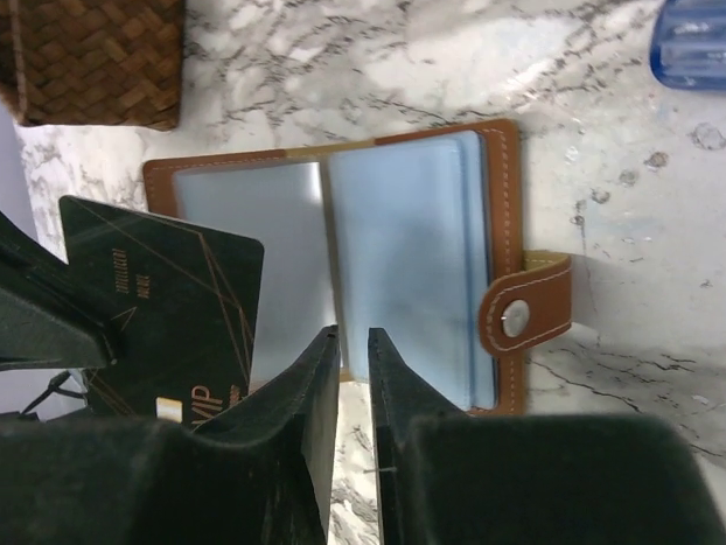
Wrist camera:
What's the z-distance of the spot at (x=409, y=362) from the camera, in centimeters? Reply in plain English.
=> Measured from the camera, the spot at (x=409, y=362) is 17.5 cm away.
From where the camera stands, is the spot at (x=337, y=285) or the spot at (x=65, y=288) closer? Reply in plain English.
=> Of the two, the spot at (x=337, y=285) and the spot at (x=65, y=288), the one nearest the camera is the spot at (x=65, y=288).
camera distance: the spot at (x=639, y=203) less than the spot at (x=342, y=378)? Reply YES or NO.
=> YES
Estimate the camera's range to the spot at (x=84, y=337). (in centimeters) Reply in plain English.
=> In camera coordinates, the spot at (x=84, y=337) has a depth of 13.1 cm.
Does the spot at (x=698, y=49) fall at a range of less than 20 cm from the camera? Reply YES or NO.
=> YES
